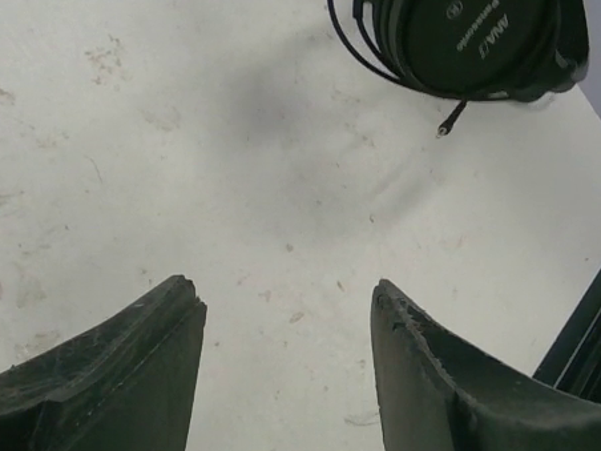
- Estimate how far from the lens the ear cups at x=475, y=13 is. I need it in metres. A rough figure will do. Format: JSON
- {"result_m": 0.22}
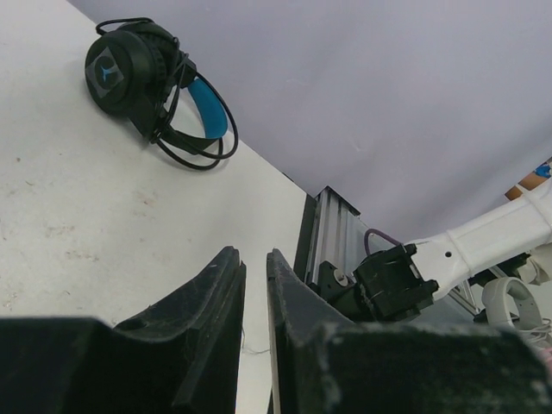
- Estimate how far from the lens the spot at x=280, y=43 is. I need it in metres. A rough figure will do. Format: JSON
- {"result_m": 0.61}
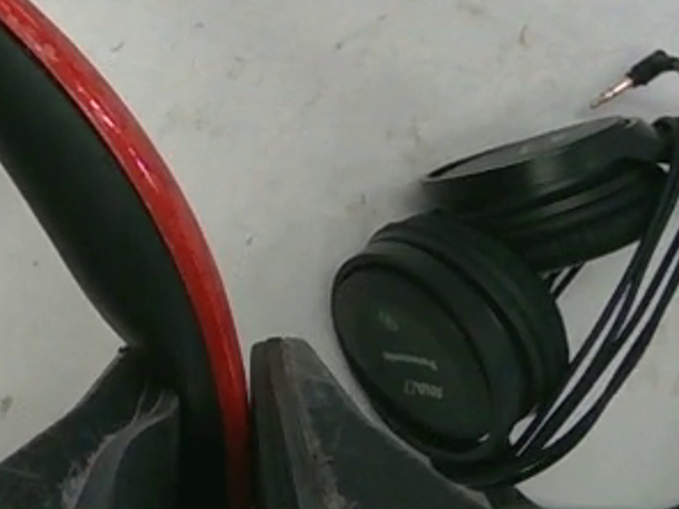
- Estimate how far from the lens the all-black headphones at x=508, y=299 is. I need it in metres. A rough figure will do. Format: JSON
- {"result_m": 0.27}
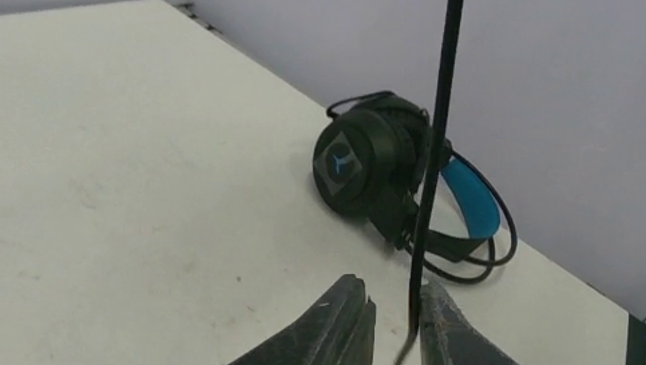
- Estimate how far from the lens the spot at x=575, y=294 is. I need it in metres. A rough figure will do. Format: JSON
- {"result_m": 0.61}
